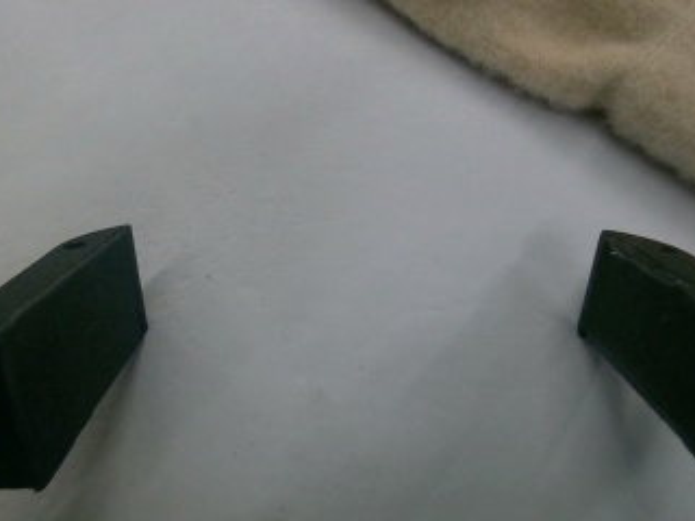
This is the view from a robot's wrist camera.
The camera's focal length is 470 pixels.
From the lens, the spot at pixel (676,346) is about 7.0 cm away.
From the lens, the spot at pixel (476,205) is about 11.2 cm away.
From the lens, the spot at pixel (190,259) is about 10.2 cm away.
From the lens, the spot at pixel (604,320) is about 8.5 cm away.
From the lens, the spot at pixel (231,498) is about 8.3 cm away.
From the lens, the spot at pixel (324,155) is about 11.5 cm away.
